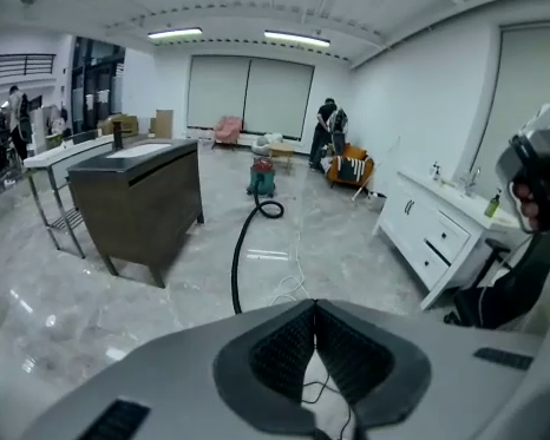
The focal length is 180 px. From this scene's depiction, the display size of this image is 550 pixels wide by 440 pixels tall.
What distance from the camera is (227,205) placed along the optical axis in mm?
2014

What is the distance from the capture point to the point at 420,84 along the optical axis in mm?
1396

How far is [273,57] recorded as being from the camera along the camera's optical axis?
3.73m

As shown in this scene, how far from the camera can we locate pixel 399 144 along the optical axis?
1906 mm

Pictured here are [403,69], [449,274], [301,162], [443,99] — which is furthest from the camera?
[301,162]

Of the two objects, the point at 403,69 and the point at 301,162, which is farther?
the point at 301,162

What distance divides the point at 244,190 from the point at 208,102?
395.0 cm

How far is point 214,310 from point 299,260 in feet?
2.30

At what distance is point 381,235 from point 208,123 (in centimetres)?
536.2

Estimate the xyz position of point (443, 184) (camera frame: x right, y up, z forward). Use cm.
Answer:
(143.5, 30.8, 110.8)

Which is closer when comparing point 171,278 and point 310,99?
point 171,278

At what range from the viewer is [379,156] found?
2411 mm

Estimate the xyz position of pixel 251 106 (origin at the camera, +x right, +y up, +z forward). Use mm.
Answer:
(-744, 3168, 4576)

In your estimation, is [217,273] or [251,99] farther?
[251,99]

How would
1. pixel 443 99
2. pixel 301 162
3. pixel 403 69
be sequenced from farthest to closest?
1. pixel 301 162
2. pixel 403 69
3. pixel 443 99

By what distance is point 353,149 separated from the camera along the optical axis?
286.1 cm

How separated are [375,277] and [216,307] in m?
1.14

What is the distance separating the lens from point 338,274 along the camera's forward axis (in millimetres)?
1245

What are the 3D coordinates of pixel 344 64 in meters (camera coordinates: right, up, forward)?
(1.655, 4.198, 3.579)

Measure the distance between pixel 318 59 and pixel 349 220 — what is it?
455.4 cm

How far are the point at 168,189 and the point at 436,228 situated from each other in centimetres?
174.1

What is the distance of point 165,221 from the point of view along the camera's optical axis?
1.05 metres

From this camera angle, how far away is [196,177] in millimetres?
1411
